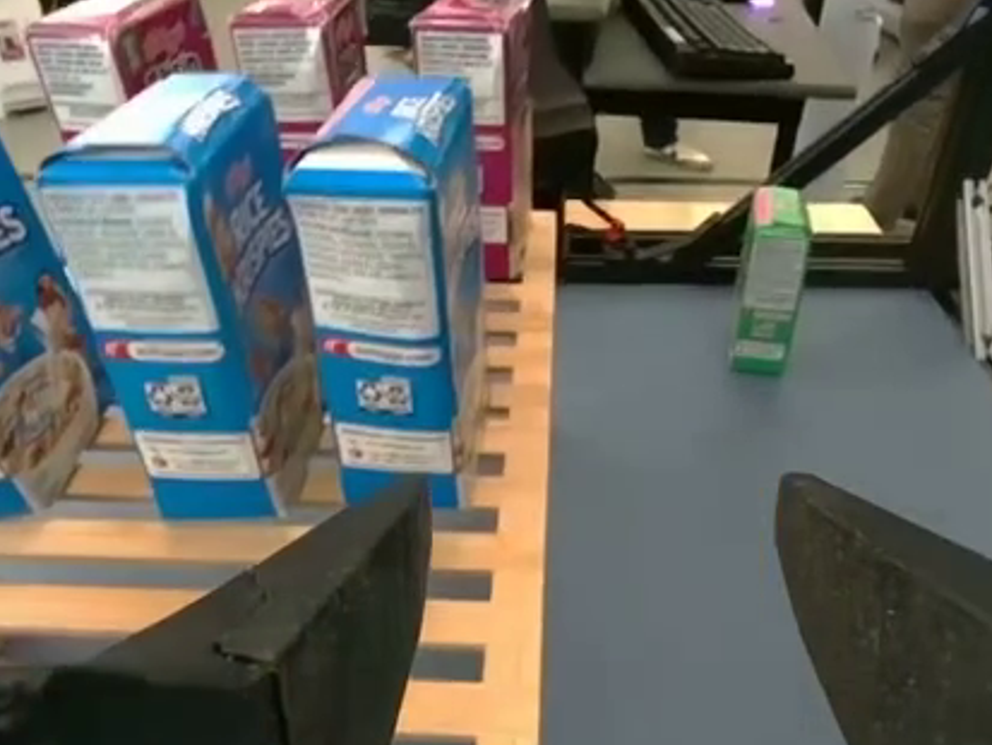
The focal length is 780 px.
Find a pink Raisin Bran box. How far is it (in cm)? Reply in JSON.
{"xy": [126, 37], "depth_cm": 31.3}
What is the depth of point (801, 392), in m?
0.578
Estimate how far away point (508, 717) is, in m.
0.204
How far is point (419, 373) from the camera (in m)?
0.222
